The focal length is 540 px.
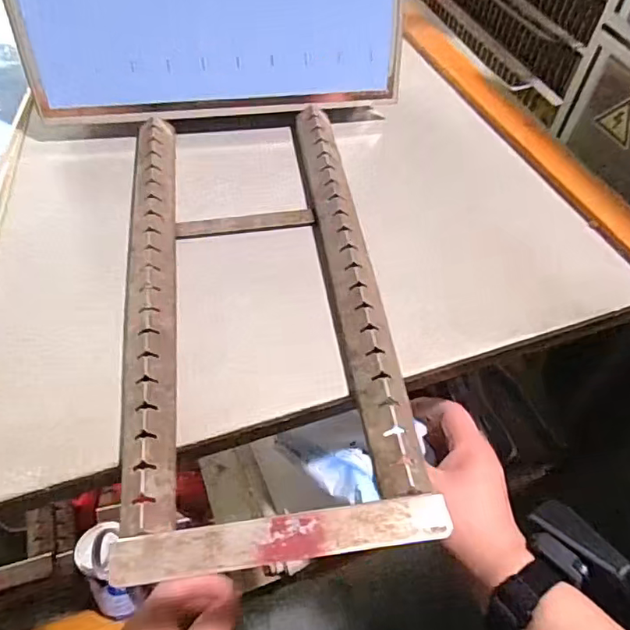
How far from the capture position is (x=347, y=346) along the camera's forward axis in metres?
0.370

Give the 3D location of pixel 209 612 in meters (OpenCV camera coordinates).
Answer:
(-0.077, 0.216, 0.393)

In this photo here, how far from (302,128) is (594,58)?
30.0cm

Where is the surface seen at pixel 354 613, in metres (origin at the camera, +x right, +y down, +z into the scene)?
(0.071, 0.538, 0.974)

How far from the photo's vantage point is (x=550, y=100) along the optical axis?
68.8 centimetres

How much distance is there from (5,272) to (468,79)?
0.484 m

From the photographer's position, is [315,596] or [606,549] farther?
[315,596]

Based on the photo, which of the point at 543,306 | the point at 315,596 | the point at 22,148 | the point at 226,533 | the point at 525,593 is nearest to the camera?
the point at 226,533

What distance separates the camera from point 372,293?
0.396 metres

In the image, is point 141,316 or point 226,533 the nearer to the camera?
point 226,533

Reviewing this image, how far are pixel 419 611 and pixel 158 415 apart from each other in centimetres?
81.2

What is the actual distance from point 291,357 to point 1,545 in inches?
20.73

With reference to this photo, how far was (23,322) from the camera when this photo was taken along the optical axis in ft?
1.265

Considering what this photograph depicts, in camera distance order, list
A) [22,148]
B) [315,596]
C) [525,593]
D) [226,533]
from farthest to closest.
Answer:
[315,596], [22,148], [525,593], [226,533]

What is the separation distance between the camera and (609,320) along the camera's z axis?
0.409 metres

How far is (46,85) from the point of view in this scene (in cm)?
46.7

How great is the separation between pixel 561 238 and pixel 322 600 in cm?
82.2

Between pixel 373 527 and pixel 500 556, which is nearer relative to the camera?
pixel 373 527

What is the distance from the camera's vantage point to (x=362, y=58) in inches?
19.88

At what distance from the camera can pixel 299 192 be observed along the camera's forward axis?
0.491 meters

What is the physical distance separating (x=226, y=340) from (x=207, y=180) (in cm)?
14.6

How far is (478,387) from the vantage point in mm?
615

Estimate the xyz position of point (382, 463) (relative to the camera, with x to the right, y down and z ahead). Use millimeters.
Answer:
(40, 88, 319)
